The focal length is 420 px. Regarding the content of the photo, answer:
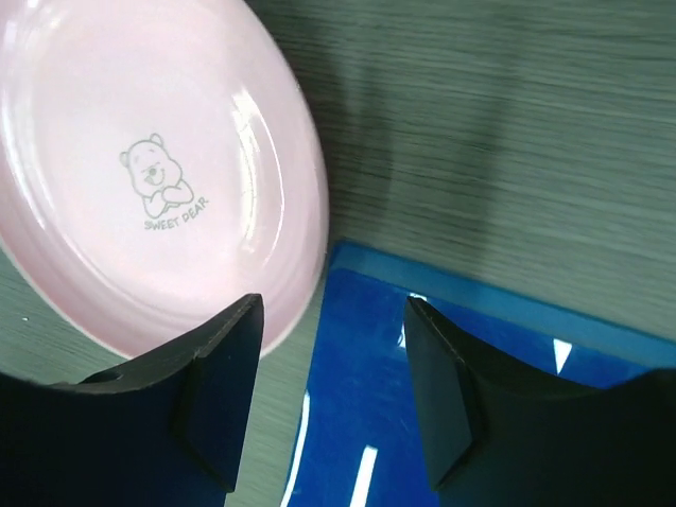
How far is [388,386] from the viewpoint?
203 mm

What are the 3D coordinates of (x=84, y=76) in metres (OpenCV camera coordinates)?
(-0.119, -0.083, 0.193)

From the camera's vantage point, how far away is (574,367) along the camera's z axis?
0.169 metres

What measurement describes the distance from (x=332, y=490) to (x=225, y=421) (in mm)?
169

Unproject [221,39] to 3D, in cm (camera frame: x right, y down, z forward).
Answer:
(-4.6, -8.5, 16.4)

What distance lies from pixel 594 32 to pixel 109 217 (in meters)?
0.228

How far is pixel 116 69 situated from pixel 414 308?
169 mm

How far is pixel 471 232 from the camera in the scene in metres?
0.167

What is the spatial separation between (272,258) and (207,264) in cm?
3.9

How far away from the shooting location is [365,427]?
21.6 centimetres

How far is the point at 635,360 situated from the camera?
0.525ft

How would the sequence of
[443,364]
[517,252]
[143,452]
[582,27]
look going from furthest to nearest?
1. [517,252]
2. [582,27]
3. [443,364]
4. [143,452]

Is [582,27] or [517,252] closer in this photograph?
[582,27]

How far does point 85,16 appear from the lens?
0.587ft

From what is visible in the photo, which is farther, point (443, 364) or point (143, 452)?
point (443, 364)

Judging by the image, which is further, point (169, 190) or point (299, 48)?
point (169, 190)

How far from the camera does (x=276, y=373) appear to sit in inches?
9.03

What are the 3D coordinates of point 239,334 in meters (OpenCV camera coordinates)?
(-0.027, 0.022, 0.114)

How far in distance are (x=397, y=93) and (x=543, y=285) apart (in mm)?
95

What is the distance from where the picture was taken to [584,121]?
141 millimetres

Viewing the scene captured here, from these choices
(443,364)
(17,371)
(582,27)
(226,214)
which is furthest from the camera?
(17,371)

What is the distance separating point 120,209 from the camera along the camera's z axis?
216mm

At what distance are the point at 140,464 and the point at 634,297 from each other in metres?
0.169
